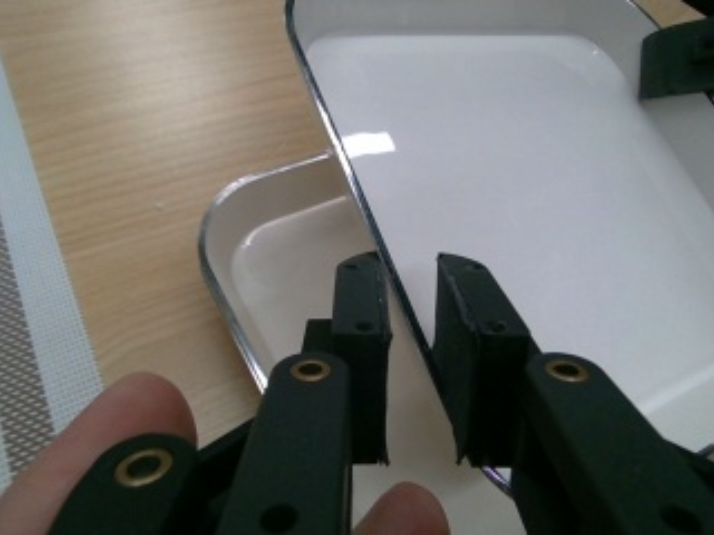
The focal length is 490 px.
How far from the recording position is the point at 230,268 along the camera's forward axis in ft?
0.552

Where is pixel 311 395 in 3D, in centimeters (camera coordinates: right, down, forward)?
(-0.6, 1.7, 6.6)

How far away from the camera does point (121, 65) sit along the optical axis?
0.754 feet

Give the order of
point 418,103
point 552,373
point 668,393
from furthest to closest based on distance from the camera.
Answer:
point 418,103
point 668,393
point 552,373

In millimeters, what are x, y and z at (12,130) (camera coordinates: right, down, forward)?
(-137, -55, 194)

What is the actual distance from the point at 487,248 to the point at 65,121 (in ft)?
0.586

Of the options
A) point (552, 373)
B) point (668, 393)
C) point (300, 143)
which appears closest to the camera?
point (552, 373)

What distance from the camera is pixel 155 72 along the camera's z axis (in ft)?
0.757

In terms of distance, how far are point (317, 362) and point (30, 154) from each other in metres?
0.177

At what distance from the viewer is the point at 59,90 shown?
21.3 cm

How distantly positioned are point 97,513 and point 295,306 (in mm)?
115

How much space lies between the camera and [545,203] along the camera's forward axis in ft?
0.539

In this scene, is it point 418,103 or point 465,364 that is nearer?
point 465,364

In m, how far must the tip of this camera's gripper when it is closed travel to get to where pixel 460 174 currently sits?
0.066

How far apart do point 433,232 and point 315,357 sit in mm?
80

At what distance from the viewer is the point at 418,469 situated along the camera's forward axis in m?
0.135

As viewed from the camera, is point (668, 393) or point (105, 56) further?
point (105, 56)

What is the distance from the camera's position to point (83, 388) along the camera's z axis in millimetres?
140

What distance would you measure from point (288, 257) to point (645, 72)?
153 mm

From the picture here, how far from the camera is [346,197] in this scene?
0.634 feet

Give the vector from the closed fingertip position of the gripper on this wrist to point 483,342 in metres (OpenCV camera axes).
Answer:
(0.008, 0.004, -0.039)

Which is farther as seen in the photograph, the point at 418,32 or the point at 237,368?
the point at 418,32

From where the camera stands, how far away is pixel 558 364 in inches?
2.78

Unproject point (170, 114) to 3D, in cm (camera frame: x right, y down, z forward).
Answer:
(-8.2, -6.7, 21.5)

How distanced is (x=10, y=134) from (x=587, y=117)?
226mm

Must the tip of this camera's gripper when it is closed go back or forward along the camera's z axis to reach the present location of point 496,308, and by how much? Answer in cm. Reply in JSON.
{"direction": "back", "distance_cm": 3.3}

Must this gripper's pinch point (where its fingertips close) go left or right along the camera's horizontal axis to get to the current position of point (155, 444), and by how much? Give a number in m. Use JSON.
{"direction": "left", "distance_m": 0.037}
